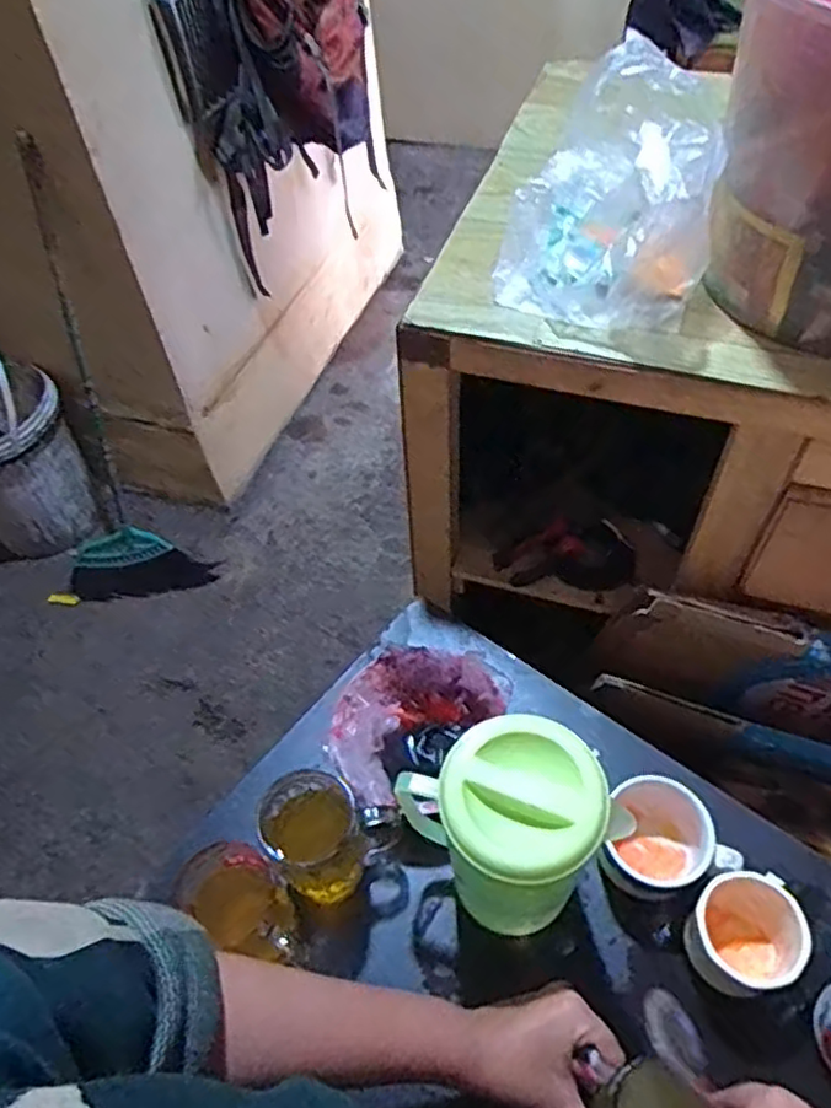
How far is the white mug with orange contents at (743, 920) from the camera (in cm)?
59.9
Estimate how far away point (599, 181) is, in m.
0.58
